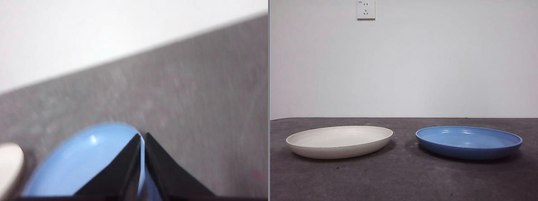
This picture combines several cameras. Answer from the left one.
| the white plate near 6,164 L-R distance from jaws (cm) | left 27.1 |
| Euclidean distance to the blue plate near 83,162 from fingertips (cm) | 26.5 |
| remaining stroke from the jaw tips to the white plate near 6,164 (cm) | 22.7 |
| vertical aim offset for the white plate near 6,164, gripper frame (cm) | down 21.4 |
